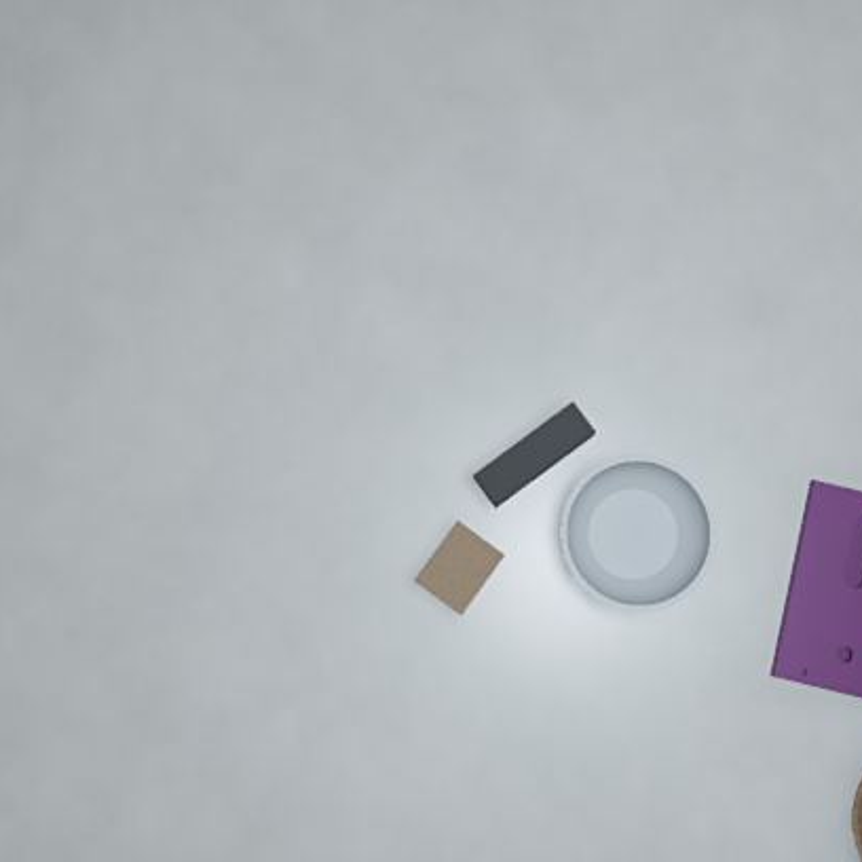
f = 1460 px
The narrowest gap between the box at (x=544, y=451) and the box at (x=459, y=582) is 2.2 cm.
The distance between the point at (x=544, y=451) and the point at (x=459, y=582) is 10.8 cm.
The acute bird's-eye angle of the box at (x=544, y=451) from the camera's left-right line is 36 degrees.
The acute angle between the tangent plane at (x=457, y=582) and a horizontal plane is 0 degrees.
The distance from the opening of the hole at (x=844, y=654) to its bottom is 1.0 cm.
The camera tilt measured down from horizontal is 84 degrees.
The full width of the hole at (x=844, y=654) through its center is 1.1 cm.
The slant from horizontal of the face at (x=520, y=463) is 0 degrees.
